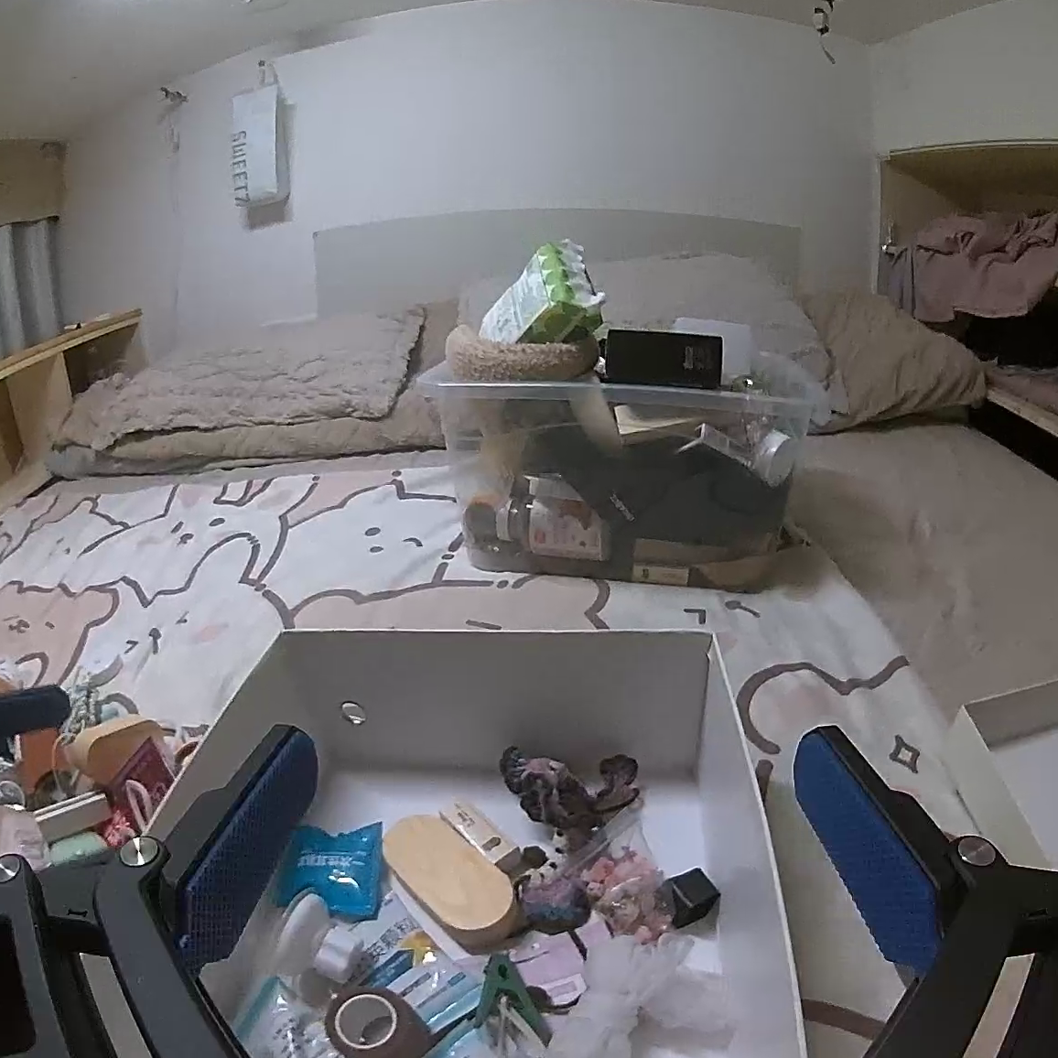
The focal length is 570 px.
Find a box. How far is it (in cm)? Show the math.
Location: (577, 477)
Opposite edges: (454, 472), (790, 481)
Apparent size = sqrt((790 - 454)^2 + (481 - 472)^2) = 336 px
True size: about 33.1 cm
Distance = focal length * true size / apparent size = 570 * 33.1 / 336 = 56.2 cm
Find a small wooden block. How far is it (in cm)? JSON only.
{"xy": [428, 857], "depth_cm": 28.0}
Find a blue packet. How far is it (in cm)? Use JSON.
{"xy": [332, 865], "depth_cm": 27.9}
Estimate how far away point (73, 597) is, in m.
0.552
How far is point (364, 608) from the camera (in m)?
0.542
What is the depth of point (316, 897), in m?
0.236
